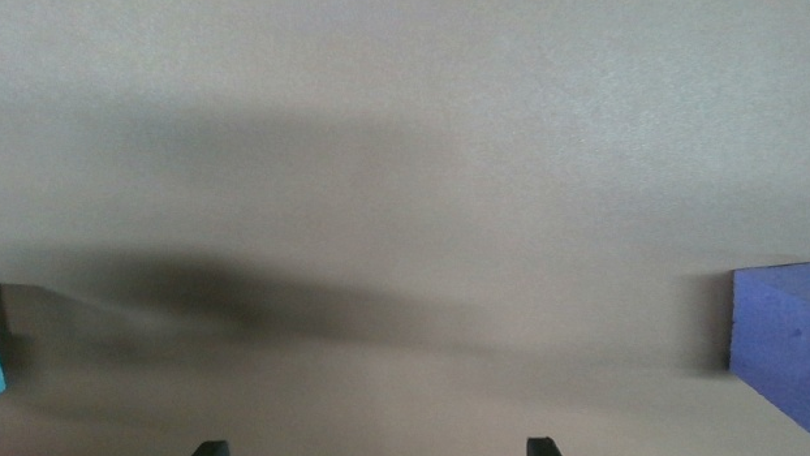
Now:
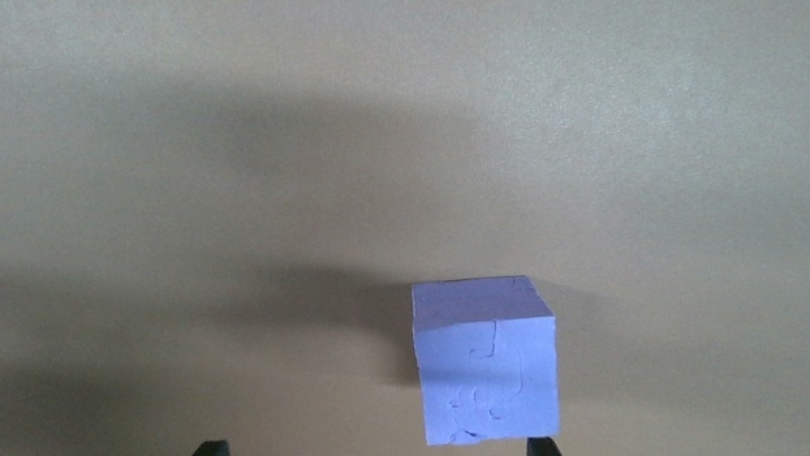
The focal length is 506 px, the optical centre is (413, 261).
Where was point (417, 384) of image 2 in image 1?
[723, 376]
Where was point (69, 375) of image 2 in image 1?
[348, 376]
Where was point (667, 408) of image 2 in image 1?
out of view
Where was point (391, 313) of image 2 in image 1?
[708, 301]
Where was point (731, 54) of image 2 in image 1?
out of view
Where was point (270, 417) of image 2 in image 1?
[560, 415]
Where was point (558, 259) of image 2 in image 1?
out of view
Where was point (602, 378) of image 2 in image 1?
out of view
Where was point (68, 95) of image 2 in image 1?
[397, 74]
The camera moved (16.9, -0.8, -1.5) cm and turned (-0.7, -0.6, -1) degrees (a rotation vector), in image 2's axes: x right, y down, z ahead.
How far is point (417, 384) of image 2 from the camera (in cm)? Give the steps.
Match in image 1: (723, 376)
Lens distortion: small
With the camera's turn undone = (723, 376) rotated by (0.7, 0.6, 1) degrees = (727, 376)
Shift in x = 727 − 417 = 310 px
Pixels from centre = 727 − 413 = 314 px
Depth = (focal length × move right − pixels from centre × move ahead) / shift = (506 × 16.9 − 314 × (-1.5)) / 310 = (8551.4 − (-471)) / 310 = 9022.4 / 310 = 29.1 cm
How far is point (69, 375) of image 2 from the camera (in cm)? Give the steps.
Match in image 1: (348, 376)
Lens distortion: small
With the camera's turn undone = (348, 376) rotated by (0.7, 0.6, 1) degrees = (352, 368)
Shift in x = 352 − 69 = 283 px
Pixels from centre = 352 − 413 = -61 px
Depth = (focal length × move right − pixels from centre × move ahead) / shift = (506 × 16.9 − (-61) × (-1.5)) / 283 = (8551.4 − 91.5) / 283 = 8459.9 / 283 = 29.9 cm
